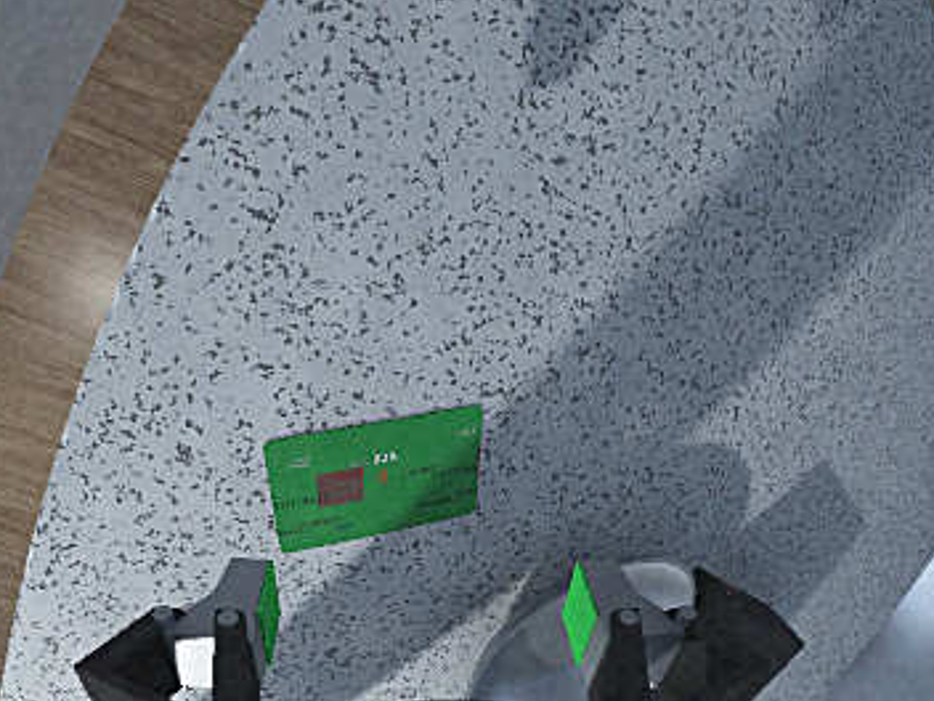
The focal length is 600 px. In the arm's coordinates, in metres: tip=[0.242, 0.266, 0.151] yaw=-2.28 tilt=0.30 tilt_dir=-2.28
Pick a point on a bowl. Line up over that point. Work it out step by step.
Bowl: pixel (545, 641)
Going straight down, the gripper lands at: (343, 423)
Gap right in the picture ≈ 0.113 m
Gap up in the picture ≈ -0.159 m
Picture right, in the arm's axes = (cos(yaw), sin(yaw)) = (cos(-2.28), sin(-2.28)) = (-0.651, -0.759)
Picture up, in the arm's axes = (-sin(yaw), cos(yaw)) = (0.759, -0.651)
Move = gap right × picture right + gap up × picture up = 0.113 × (-0.651, -0.759) + (-0.159) × (0.759, -0.651) = (-0.194, 0.018) m
Target = tip + move = (0.242, 0.266) + (-0.194, 0.018) = (0.048, 0.284) m
Length of the move = √((-0.194)² + 0.018²) = 0.195 m
Lined up to begin with (within 0.02 m)? 0.195 ≥ 0.02, so no
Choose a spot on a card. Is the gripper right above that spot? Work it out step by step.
Card: pixel (375, 476)
Going straight down, the gripper lands at: (343, 423)
Gap right in the picture ≈ 0.012 m
Gap up in the picture ≈ -0.025 m
Picture right, in the arm's axes = (cos(yaw), sin(yaw)) = (cos(-2.28), sin(-2.28)) = (-0.651, -0.759)
Picture up, in the arm's axes = (-sin(yaw), cos(yaw)) = (0.759, -0.651)
Move = gap right × picture right + gap up × picture up = 0.012 × (-0.651, -0.759) + (-0.025) × (0.759, -0.651) = (-0.027, 0.007) m
Target = tip + move = (0.242, 0.266) + (-0.027, 0.007) = (0.215, 0.273) m
Length of the move = √((-0.027)² + 0.007²) = 0.028 m
Lined up (within 0.02 m)? 0.028 ≥ 0.02, so no
